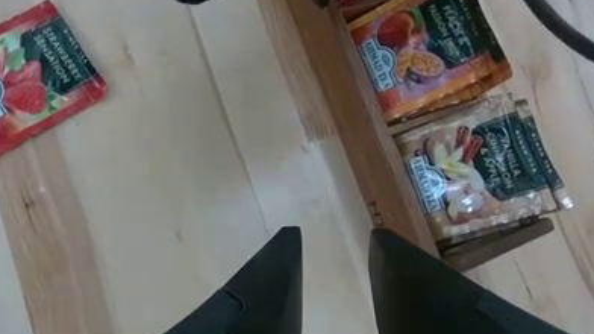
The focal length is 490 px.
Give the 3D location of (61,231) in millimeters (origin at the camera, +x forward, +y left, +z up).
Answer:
(262, 126, -35)

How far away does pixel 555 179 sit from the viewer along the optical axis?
0.892 feet

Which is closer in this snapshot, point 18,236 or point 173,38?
point 18,236

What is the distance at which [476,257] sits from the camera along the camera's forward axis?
25.7cm

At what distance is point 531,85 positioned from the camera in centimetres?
36.9

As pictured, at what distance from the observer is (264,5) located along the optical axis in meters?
0.323

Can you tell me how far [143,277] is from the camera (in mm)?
268

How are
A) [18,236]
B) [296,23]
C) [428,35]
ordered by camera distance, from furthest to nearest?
[296,23]
[428,35]
[18,236]

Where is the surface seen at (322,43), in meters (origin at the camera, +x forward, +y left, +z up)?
(0.299, -0.015, 0.075)

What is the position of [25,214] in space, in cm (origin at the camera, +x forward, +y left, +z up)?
(25.8, 14.4, -2.5)

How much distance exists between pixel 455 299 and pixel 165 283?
0.225 m

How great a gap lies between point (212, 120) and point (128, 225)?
78 millimetres

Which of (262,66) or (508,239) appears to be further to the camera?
(262,66)

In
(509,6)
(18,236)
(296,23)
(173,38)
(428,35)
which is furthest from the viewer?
(509,6)

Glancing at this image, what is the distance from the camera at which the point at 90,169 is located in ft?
0.894

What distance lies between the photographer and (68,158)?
27.1 centimetres

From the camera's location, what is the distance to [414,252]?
0.301ft

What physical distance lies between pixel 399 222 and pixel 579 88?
211mm

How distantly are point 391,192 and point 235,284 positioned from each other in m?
0.211

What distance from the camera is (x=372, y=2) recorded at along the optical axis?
290 mm

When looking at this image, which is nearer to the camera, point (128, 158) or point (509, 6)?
point (128, 158)

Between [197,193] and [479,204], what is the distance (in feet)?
0.517

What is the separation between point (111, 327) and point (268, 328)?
0.741 feet
